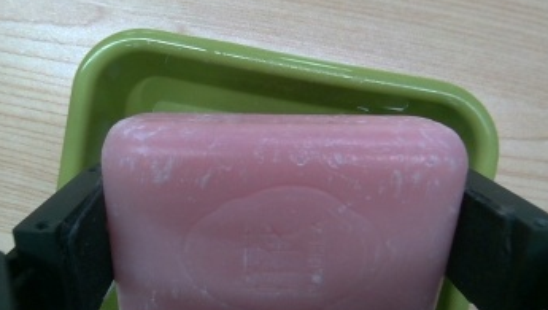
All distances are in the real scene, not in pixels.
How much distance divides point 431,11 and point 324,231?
112 mm

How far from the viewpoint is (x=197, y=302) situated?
7.6 cm

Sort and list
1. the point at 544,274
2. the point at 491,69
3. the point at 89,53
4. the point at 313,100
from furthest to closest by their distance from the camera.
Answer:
the point at 491,69 → the point at 313,100 → the point at 89,53 → the point at 544,274

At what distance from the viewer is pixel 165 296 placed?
0.076 m

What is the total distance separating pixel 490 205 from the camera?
2.87 inches

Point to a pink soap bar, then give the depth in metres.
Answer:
[283,220], 0.071 metres

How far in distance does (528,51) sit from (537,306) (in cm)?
11.3

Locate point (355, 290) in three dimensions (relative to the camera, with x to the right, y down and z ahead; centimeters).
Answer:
(1.8, 3.0, 7.7)

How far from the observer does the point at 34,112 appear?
0.433ft

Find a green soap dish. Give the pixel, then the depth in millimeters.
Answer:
[99, 77], 98 millimeters

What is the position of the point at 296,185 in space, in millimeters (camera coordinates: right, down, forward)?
(4, 6, 69)

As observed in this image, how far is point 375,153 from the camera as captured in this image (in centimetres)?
6.9

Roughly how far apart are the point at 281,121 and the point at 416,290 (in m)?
0.049

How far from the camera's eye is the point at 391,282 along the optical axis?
77mm

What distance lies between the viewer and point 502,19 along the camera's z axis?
0.467ft

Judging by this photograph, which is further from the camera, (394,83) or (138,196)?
(394,83)

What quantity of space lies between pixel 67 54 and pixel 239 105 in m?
0.074

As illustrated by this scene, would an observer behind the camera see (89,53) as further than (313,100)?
No

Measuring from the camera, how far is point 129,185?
2.67 inches
